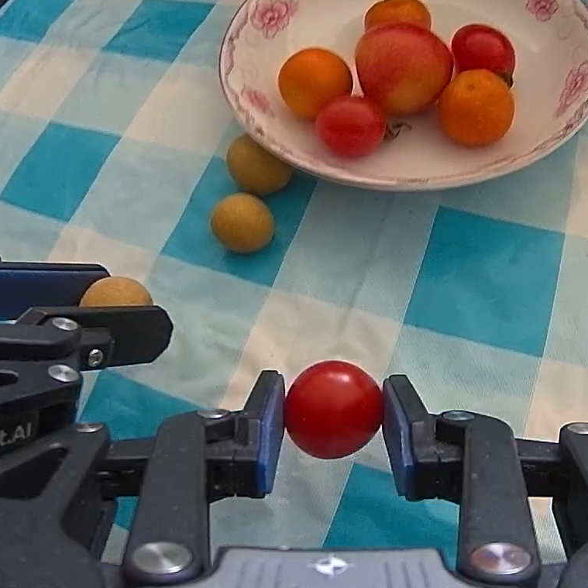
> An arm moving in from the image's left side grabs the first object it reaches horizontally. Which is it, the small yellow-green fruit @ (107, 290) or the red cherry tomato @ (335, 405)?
the small yellow-green fruit
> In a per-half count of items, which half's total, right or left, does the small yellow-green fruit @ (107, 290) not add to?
right
